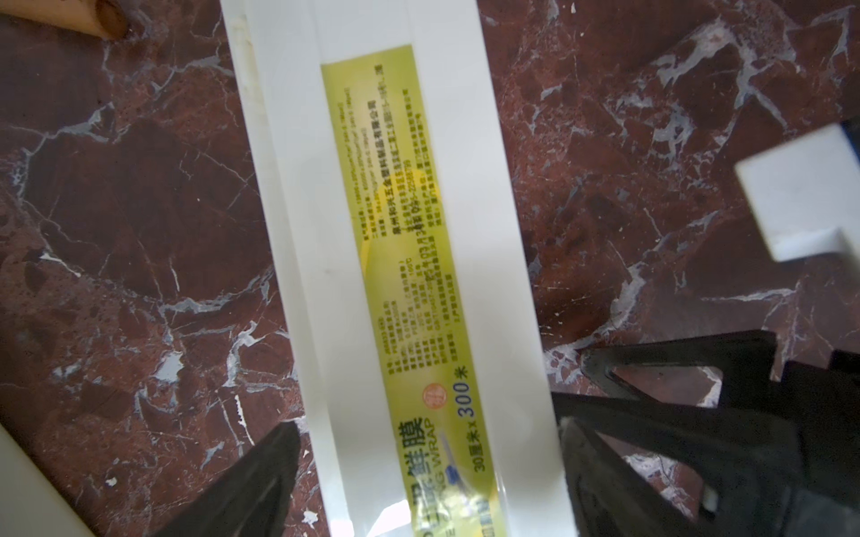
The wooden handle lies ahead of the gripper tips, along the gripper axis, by 0.15 m.
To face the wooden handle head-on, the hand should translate 0.18 m to the left and 0.13 m up.
